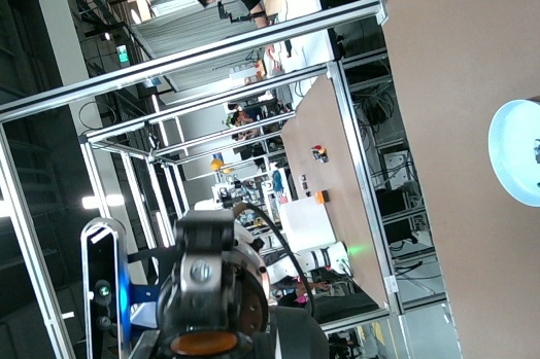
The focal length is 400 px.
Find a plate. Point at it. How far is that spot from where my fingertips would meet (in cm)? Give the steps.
Where the fingertips would meet: at (209, 356), depth ≈ 16.4 cm
Plate: at (522, 121), depth ≈ 66.7 cm
Forward = object depth - fingertip depth = 66.7 - 16.4 = 50.3 cm
Right of the fingertips ≈ 49.7 cm
Down from the fingertips ≈ -21.1 cm
Straight-line distance = √(forward² + right² + down²) = √(50.3² + 49.7² + (-21.1)²) = 73.8 cm
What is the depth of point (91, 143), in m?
1.869
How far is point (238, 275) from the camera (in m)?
0.269
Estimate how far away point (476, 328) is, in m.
1.049
